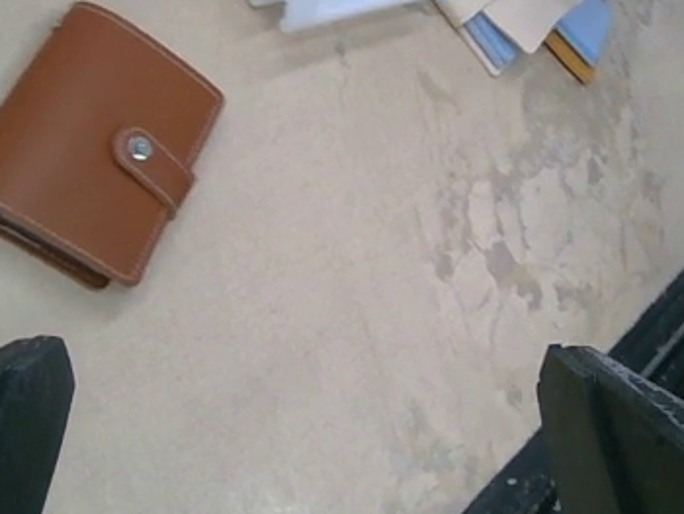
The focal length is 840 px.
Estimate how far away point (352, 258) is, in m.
0.422
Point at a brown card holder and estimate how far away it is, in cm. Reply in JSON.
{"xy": [86, 141], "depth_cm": 33.2}
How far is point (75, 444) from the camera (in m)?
0.315
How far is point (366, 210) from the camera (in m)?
0.438
